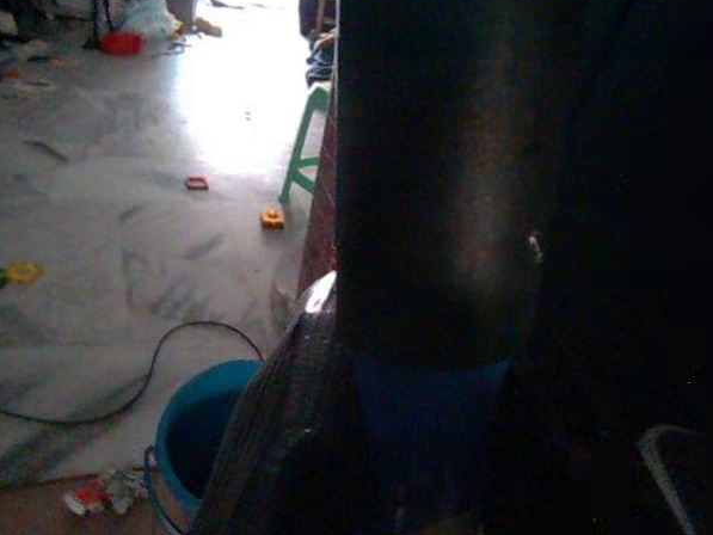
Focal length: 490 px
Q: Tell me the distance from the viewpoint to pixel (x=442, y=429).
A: 6.3 centimetres.
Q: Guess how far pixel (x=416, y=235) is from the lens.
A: Looks like 5.5 centimetres.
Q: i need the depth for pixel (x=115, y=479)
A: About 80.2 centimetres from the camera.
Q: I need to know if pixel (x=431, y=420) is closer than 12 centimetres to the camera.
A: yes
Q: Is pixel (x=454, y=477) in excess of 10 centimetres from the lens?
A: no
